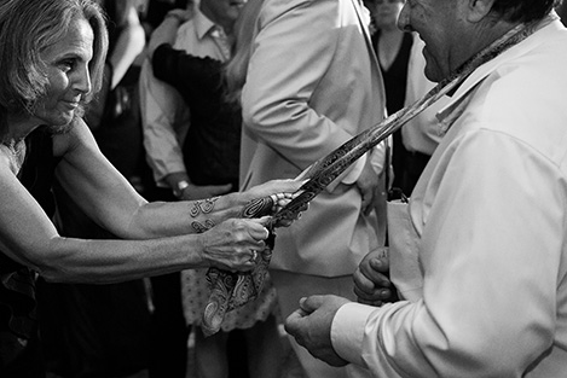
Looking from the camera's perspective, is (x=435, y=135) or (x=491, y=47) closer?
(x=491, y=47)

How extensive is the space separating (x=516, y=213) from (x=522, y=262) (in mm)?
66

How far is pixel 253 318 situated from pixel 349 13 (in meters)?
1.20

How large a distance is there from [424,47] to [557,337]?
1.77 feet

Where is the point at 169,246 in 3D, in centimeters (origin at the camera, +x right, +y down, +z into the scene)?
(-22, 11, 206)

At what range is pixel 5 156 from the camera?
2062 mm

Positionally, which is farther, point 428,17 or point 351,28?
point 351,28

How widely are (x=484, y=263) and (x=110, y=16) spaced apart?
3528 mm

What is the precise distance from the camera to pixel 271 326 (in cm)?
383

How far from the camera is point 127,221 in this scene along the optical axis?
2.38m

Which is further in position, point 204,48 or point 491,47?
point 204,48

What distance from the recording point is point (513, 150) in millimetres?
1442

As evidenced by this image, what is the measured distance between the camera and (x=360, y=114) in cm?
306

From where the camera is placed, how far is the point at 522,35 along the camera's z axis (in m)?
1.68

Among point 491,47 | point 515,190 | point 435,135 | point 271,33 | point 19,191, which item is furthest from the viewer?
point 435,135

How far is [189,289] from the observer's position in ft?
12.7

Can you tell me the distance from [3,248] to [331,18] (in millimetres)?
1275

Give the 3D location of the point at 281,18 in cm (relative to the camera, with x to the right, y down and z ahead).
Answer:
(-1, -47, 294)

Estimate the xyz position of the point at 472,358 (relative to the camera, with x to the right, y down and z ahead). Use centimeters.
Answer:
(25, 22, 140)

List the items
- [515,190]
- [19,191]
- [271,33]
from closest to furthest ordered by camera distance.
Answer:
[515,190] < [19,191] < [271,33]

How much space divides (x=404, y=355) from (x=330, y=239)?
4.96 feet

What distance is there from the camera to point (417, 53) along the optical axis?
3.94 m

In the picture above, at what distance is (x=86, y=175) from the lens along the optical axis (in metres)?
2.37
